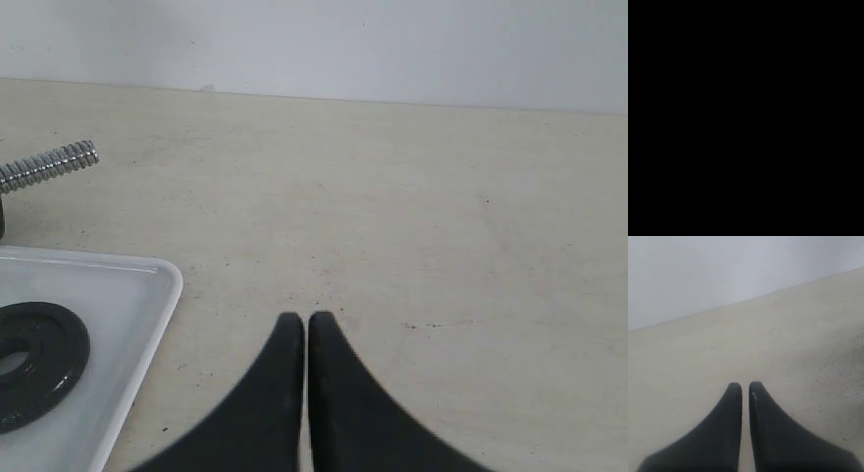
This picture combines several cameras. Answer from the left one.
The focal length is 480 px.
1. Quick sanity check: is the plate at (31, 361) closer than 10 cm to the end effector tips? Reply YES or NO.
NO
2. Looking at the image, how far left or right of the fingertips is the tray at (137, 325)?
Left 12.0 cm
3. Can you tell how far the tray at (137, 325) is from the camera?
About 34.3 cm
